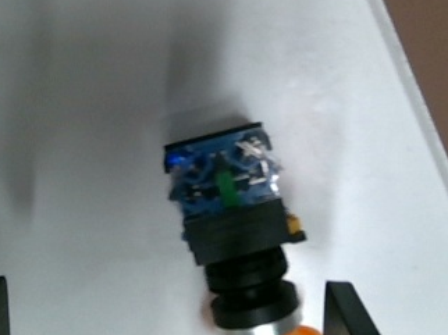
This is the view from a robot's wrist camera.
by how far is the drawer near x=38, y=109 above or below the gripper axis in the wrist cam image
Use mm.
51 up
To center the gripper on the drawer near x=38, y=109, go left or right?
left
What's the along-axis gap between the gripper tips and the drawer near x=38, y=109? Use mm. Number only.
41
